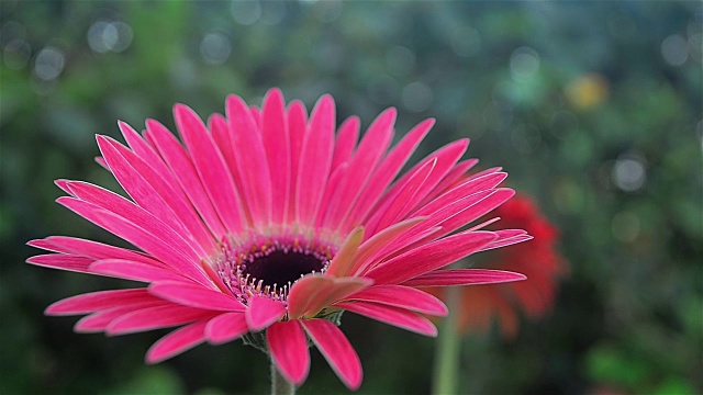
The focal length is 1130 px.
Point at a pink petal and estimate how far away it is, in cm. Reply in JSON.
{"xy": [130, 216], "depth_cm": 21.6}
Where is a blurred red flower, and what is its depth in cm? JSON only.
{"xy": [520, 260], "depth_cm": 35.1}
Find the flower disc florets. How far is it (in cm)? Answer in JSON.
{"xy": [270, 264], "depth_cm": 27.3}
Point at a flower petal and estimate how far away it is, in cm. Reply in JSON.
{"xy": [430, 257], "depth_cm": 20.2}
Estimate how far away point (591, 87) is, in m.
0.506
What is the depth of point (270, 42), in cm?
52.6
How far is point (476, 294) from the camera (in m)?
0.383
